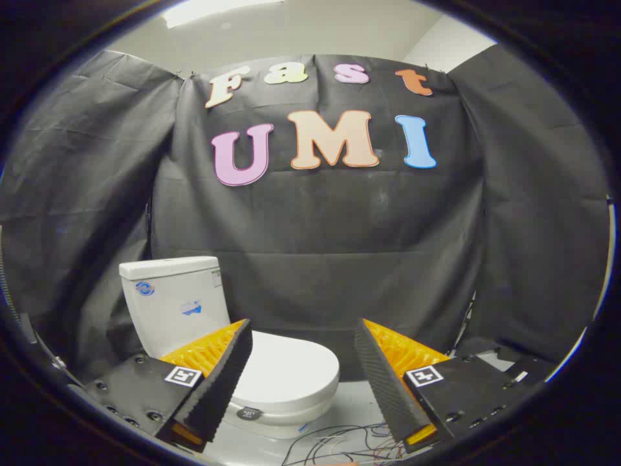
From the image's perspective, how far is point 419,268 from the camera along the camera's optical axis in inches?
31.45

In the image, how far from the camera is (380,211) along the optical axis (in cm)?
78.9

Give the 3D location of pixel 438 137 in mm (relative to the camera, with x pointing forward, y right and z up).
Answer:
(751, 589, 513)

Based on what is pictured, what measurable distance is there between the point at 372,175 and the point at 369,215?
18.2cm

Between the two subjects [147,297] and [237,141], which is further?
[237,141]

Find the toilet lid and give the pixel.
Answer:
(286, 369)

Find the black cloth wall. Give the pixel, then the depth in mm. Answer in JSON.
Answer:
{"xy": [343, 246], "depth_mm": 812}

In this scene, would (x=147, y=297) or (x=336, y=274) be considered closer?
(x=147, y=297)

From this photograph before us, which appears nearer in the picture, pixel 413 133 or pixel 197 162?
pixel 413 133

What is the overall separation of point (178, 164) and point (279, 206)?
0.587 metres

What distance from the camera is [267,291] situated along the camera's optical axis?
0.827 meters

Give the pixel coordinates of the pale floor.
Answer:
(353,404)

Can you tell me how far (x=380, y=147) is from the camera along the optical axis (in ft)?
2.507

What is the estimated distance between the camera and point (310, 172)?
78.8 cm

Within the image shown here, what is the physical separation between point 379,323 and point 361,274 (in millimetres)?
280

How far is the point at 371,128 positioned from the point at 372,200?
0.361 metres

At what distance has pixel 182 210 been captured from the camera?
2.736ft

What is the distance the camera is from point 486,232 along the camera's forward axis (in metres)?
0.743

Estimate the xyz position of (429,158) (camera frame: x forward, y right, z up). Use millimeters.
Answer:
(757, 507, 370)

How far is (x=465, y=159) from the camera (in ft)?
2.467
